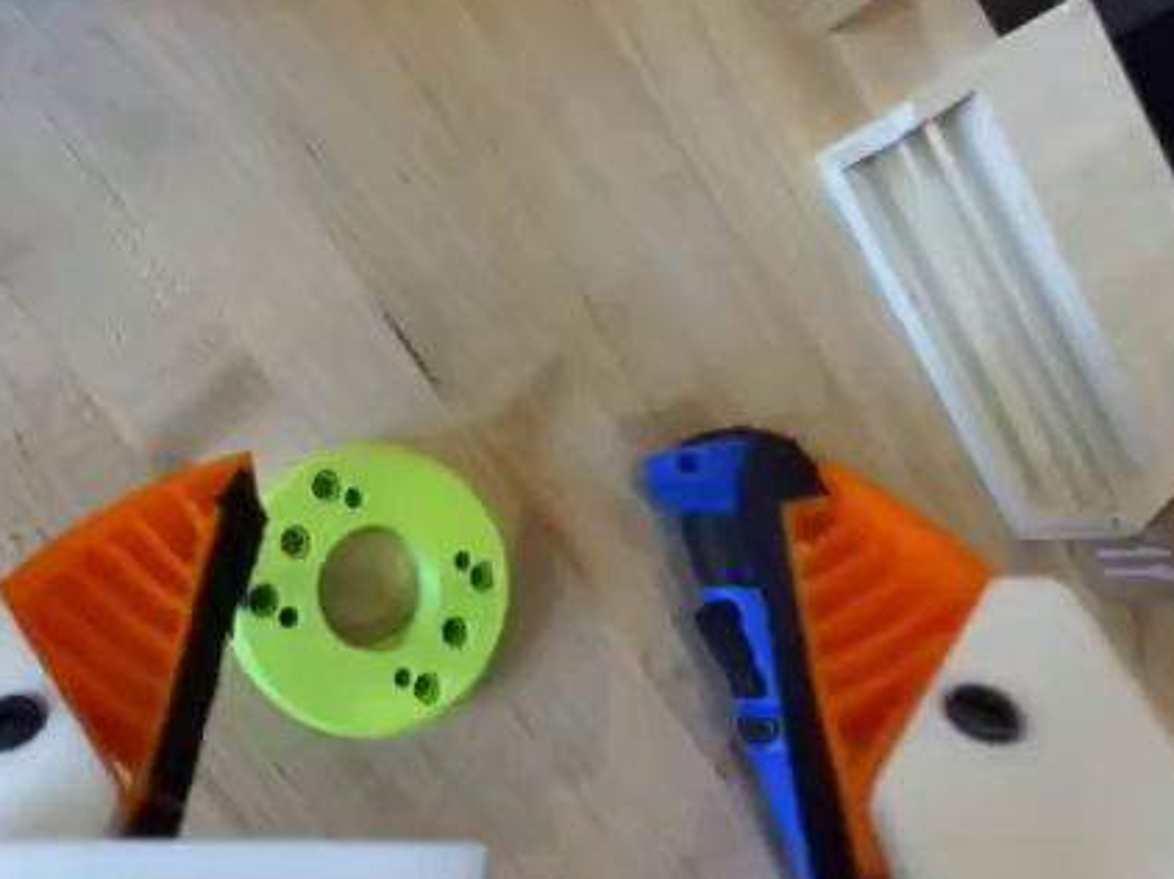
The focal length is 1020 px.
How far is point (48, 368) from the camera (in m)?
0.295
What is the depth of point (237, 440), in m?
0.311
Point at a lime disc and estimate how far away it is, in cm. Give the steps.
Pixel: (368, 588)
Opposite edges: (345, 735), (410, 450)
Span in the image = √((410 − 345)² + (735 − 450)²) = 292 px
Real span ≈ 8.6 cm
Distance = focal length × real span ÷ span in the image = 1020 × 8.6 ÷ 292 = 30.0 cm
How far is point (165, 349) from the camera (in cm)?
30.7
